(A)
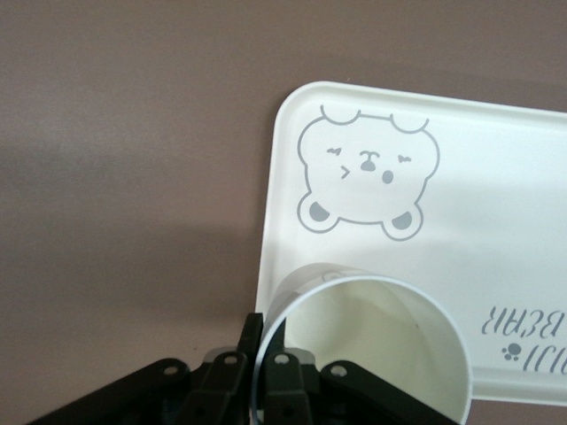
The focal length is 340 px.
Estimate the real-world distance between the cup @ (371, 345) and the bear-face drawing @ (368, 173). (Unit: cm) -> Approximately 11.9 cm
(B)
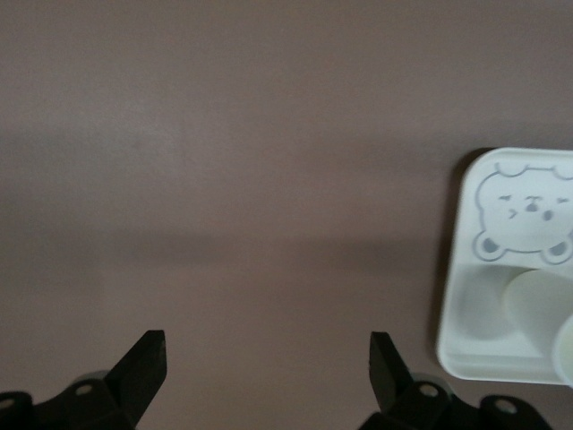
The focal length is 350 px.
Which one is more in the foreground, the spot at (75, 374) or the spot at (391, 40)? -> The spot at (391, 40)
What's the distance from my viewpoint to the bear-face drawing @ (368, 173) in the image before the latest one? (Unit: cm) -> Approximately 24.8 cm
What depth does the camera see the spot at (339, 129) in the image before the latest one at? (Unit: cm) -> Approximately 24.2 cm
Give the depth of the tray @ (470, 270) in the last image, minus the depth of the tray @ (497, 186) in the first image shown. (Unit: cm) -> 6.8 cm
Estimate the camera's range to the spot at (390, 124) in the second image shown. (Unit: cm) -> Approximately 30.1 cm
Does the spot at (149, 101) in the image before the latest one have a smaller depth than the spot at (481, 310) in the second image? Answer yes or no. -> Yes
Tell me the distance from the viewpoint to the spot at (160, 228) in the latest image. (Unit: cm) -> Approximately 32.3 cm
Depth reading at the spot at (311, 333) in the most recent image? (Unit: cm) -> Approximately 34.2 cm
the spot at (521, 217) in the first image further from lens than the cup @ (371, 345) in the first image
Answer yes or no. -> Yes
